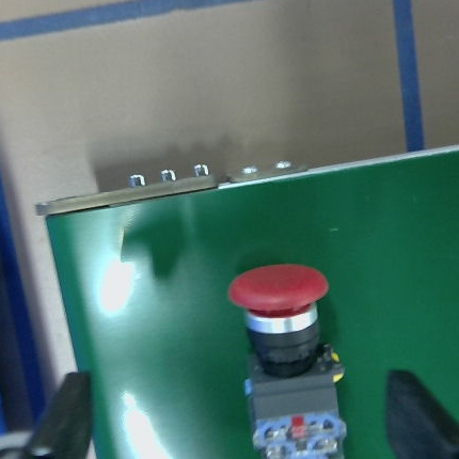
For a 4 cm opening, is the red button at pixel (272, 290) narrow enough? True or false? true
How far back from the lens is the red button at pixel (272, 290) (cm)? about 21 cm
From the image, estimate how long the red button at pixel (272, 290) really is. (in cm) about 4 cm
